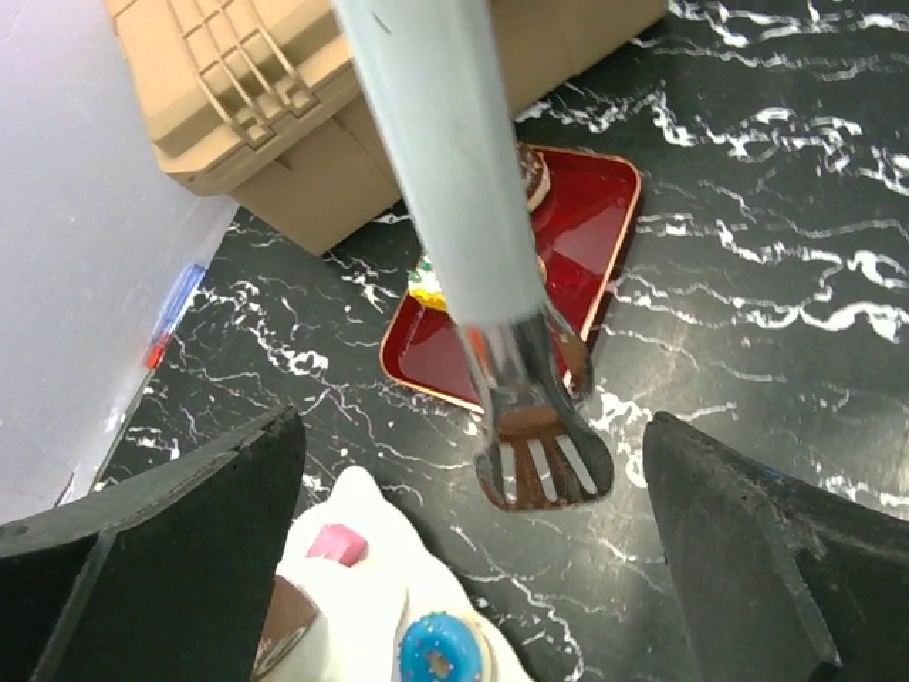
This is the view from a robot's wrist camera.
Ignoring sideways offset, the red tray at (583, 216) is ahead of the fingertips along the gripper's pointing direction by 340 millimeters.
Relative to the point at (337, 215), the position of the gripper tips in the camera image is lower.
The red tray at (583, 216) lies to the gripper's right.
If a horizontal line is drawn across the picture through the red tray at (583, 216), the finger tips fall below it.
